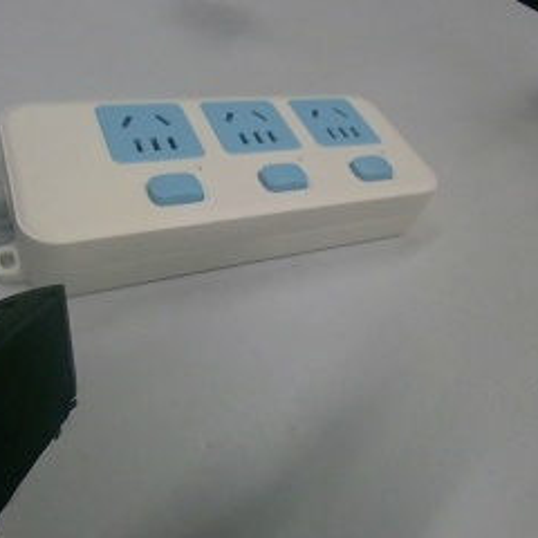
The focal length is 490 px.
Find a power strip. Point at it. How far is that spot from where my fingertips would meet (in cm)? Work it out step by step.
Where the fingertips would meet: at (308, 296), depth ≈ 11.2 cm
Power strip: at (164, 189), depth ≈ 16.0 cm
Forward = object depth − fingertip depth = 16.0 − 11.2 = 4.8 cm
Right of the fingertips ≈ -4.3 cm
Down from the fingertips ≈ -3.3 cm
Total distance = √(forward² + right² + down²) = √(4.8² + (-4.3)² + (-3.3)²) = 7.2 cm
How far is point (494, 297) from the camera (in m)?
0.208
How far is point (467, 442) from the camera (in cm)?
16.0
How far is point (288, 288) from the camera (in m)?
0.184
